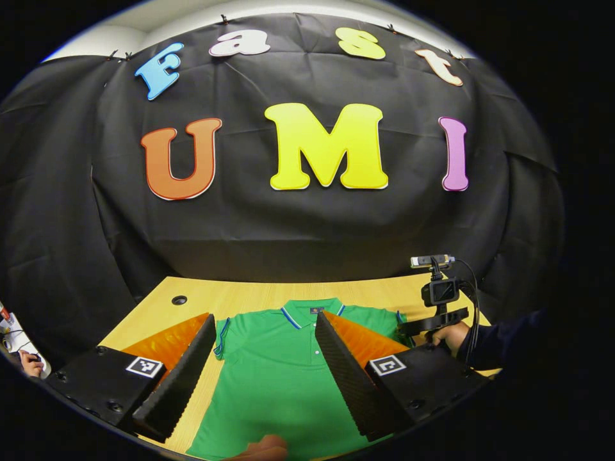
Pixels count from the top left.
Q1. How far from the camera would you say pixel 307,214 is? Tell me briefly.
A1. Approximately 57.0 cm.

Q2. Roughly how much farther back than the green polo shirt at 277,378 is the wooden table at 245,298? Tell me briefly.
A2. Looks like 26.3 cm.

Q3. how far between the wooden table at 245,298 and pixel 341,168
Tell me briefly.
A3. Just about 50.6 cm.

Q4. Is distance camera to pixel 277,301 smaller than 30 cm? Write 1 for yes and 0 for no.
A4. 0

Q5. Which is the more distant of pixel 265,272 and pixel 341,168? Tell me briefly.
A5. Pixel 265,272 is the more distant one.

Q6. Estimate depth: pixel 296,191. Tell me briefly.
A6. Roughly 55.3 cm from the viewpoint.

